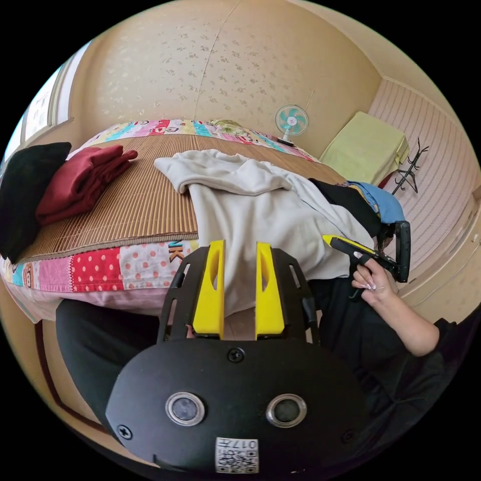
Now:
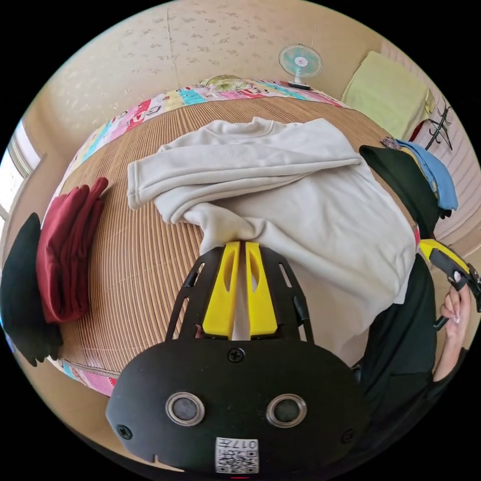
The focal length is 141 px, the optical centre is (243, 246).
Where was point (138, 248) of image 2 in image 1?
[152, 186]
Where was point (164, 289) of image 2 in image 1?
[164, 202]
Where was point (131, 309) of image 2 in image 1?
[133, 209]
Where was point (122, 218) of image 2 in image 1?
[143, 174]
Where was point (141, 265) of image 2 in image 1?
[152, 192]
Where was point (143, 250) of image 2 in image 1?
[156, 187]
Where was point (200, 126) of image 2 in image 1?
[204, 149]
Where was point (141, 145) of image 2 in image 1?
[162, 148]
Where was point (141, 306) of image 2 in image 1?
[143, 208]
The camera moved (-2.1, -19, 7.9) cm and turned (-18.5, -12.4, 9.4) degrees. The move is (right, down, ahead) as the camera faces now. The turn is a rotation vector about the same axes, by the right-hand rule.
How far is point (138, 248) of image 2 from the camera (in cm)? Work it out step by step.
In image 1: (152, 186)
Lens distortion: too large to triangulate
Estimated depth: about 17.2 cm
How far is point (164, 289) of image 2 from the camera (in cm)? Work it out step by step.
In image 1: (164, 202)
Lens distortion: too large to triangulate
Estimated depth: about 15.2 cm
